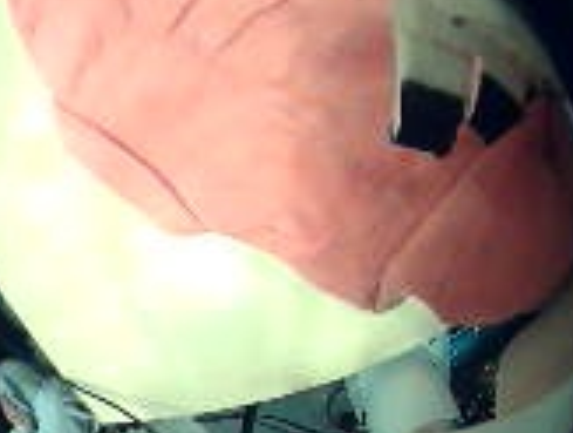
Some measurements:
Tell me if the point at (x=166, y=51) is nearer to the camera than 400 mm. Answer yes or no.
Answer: Yes
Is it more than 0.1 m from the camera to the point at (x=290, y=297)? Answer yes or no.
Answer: Yes
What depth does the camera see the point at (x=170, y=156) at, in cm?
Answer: The depth is 18.4 cm.
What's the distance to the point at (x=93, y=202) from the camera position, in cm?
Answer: That's 20.6 cm.
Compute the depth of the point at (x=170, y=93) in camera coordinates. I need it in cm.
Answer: 17.3 cm or so.
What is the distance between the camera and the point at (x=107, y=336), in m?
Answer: The depth is 0.238 m.
